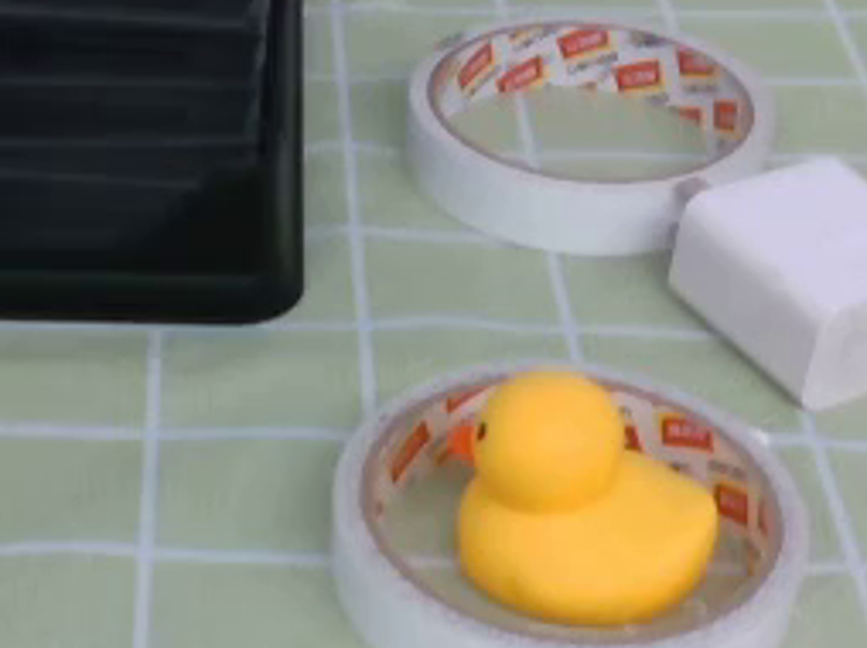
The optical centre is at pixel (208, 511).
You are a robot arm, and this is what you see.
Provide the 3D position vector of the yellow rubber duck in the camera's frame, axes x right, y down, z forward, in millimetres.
[73, 4, 406]
